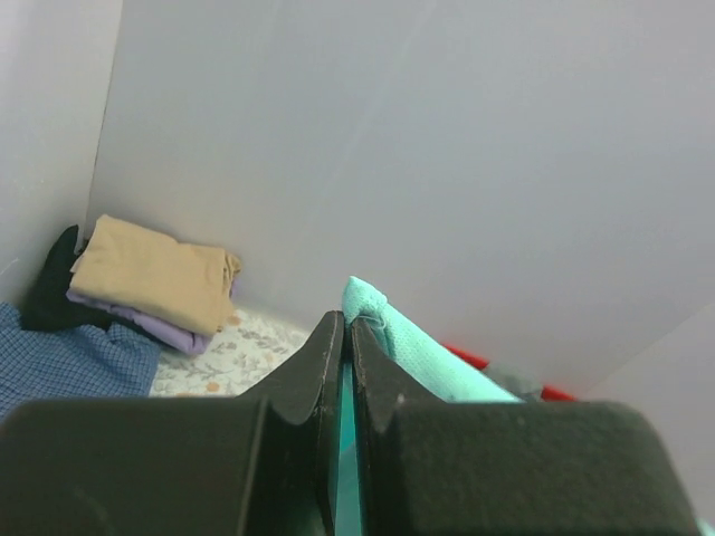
Which is at less depth: the spot at 606,338 or the spot at 591,432?
Answer:
spot at 591,432
If you measured straight from the spot at 551,517 to the spot at 242,225 with a ruler, what would you get? [mm] Digits only.
Answer:
833
In three-dimensional space, how far apart are the spot at 606,338 and the spot at 411,115? [mm] Digits only.
Answer:
689
